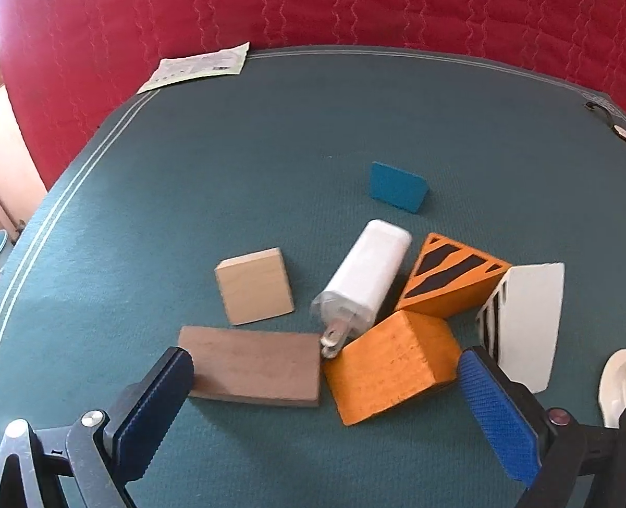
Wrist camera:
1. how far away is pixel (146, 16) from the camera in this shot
33.4 centimeters.
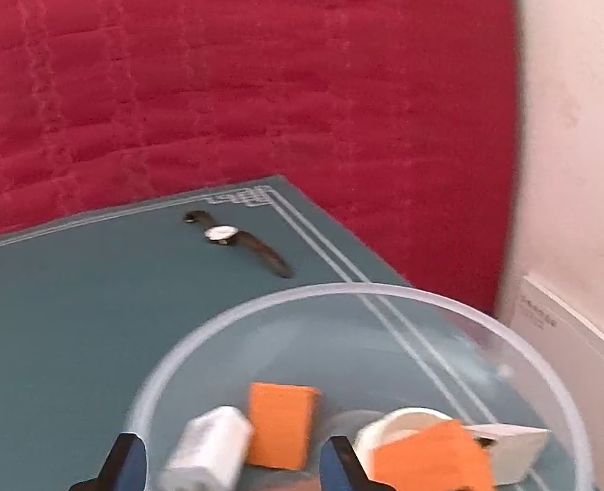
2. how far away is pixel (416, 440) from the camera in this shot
15.6 centimeters.
